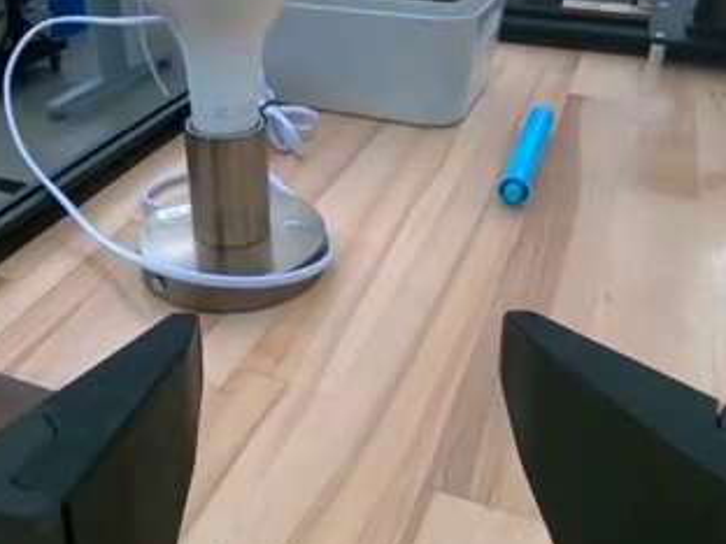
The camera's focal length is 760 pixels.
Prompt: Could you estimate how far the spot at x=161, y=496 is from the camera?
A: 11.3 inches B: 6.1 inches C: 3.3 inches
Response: C

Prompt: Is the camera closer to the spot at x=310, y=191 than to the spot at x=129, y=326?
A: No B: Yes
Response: A

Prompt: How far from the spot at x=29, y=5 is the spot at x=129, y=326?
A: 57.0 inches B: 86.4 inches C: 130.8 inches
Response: C

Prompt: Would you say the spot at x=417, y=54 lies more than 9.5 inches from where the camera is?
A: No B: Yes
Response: B

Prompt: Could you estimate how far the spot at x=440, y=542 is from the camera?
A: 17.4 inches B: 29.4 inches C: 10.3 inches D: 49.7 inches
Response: C

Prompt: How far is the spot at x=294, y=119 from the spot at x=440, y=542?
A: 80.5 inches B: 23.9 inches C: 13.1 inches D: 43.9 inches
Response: C

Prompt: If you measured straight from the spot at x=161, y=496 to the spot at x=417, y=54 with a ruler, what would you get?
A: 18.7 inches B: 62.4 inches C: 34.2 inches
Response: A

